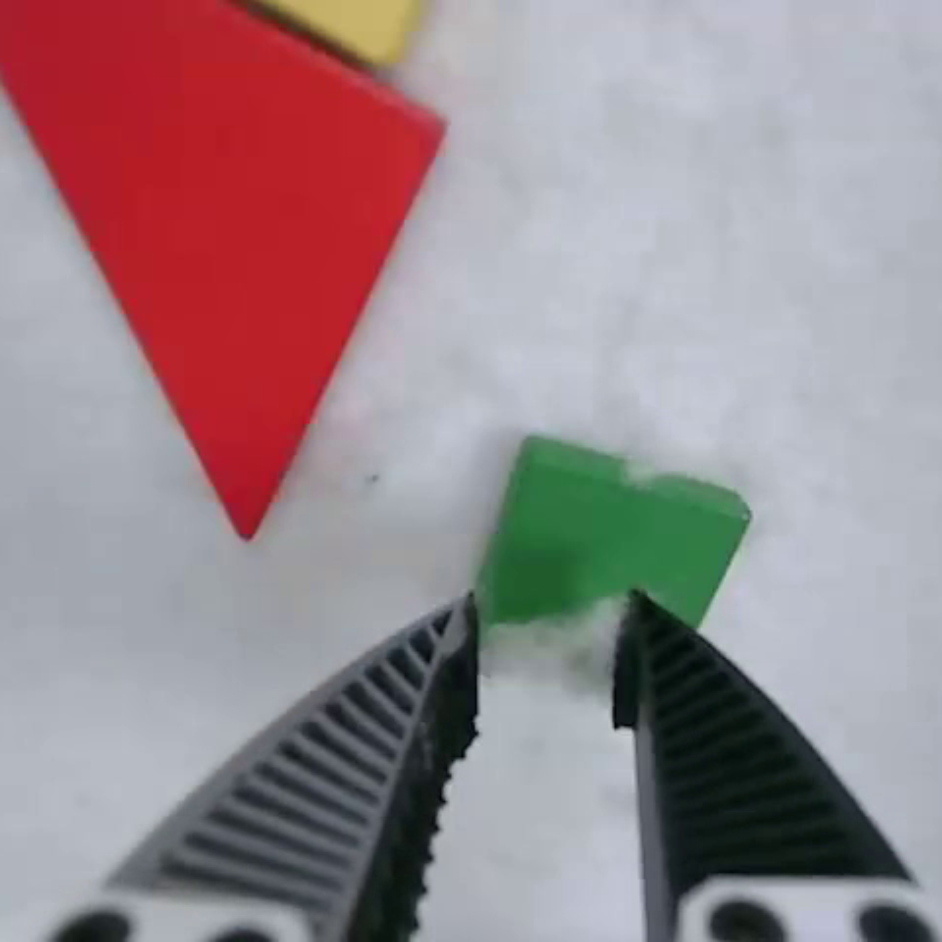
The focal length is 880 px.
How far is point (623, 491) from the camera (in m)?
0.129
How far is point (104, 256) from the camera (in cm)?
11.3
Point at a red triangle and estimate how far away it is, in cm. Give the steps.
Position in the image: (216, 214)
Opposite edges: (102, 269), (416, 104)
Size in pixels = √((416 − 102)² + (269 − 104)²) = 355 px
True size ≈ 4.6 cm
Depth = focal length × true size ÷ size in pixels = 880 × 4.6 ÷ 355 = 11.4 cm
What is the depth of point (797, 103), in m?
0.115
